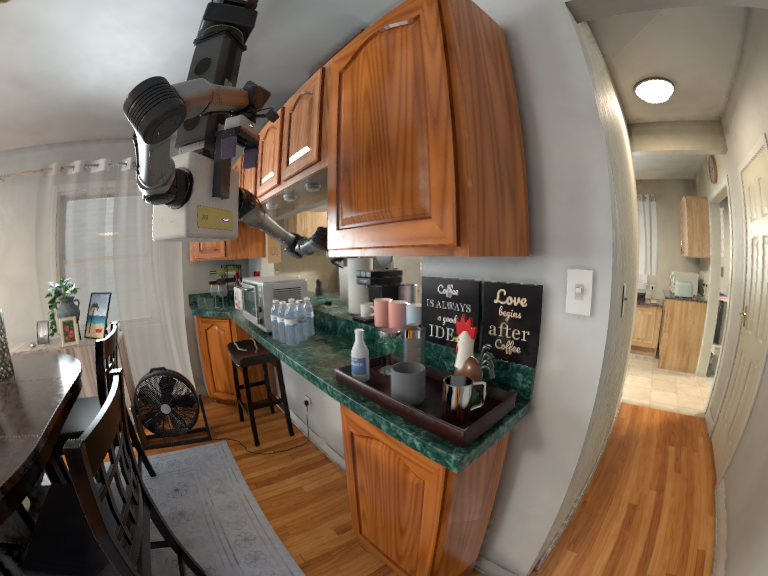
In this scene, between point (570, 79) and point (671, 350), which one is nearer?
point (570, 79)

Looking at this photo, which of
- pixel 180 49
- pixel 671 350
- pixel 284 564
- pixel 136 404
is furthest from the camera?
pixel 671 350

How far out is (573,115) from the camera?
59.7 cm

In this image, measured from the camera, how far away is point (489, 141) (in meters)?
0.60

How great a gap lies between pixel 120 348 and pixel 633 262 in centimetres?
353.5

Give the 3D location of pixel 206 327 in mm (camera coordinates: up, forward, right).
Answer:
(-337, 2271, -1515)

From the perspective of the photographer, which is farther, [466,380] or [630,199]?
[630,199]

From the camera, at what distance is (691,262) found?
2.76 meters

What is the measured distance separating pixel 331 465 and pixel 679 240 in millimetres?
5144

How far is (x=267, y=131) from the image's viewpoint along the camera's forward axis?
4.527ft

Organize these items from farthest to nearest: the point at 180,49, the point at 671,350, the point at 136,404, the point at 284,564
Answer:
the point at 671,350 → the point at 136,404 → the point at 180,49 → the point at 284,564

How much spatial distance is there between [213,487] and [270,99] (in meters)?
2.71

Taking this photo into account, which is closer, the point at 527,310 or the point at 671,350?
the point at 527,310

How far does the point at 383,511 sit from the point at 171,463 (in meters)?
1.65

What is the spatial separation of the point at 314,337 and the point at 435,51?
52.79 inches

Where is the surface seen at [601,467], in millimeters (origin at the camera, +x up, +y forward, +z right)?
(-1183, 1387, 1433)

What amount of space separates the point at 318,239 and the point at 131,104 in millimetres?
832

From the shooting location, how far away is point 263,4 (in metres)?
0.89

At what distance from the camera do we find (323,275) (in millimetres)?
3450

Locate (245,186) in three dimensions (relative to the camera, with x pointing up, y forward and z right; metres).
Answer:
(0.642, 1.709, -0.876)

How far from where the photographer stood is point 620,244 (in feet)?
2.38

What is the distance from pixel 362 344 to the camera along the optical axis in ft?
3.08

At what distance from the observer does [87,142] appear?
1.60 metres
